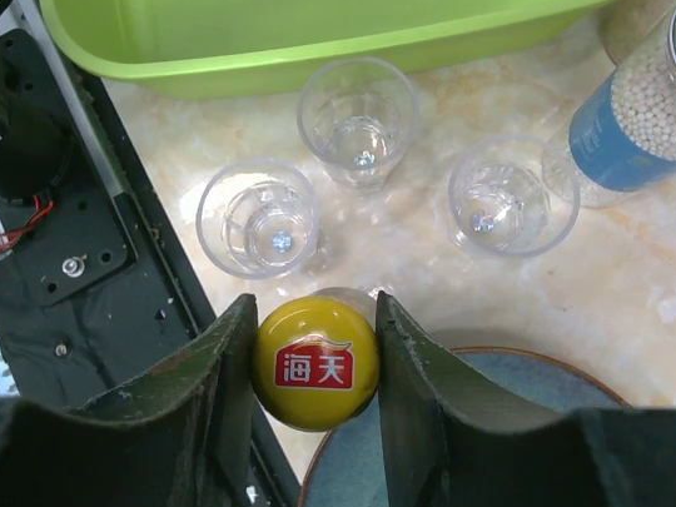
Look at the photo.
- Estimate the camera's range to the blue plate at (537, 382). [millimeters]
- Approx. 274 millimeters.
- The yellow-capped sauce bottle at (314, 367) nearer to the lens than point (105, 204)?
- Yep.
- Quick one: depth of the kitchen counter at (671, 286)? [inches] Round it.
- Approx. 12 inches.
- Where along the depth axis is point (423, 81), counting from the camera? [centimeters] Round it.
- Approx. 33 centimeters.
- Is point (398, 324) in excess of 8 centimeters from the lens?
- Yep.
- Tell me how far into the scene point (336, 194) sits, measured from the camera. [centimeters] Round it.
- Approx. 32 centimeters.
